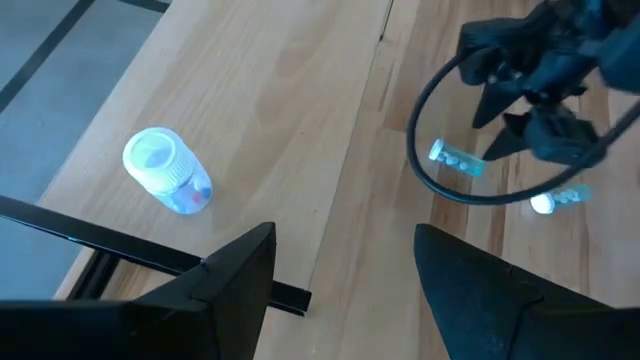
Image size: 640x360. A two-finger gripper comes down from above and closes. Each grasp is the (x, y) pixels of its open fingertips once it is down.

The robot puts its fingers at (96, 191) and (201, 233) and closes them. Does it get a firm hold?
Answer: No

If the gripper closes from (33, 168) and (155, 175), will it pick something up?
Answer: No

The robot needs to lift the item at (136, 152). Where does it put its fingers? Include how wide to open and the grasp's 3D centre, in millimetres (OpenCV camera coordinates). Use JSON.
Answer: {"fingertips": [[134, 205], [210, 147]], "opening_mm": 53, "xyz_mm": [-87, -4, 189]}

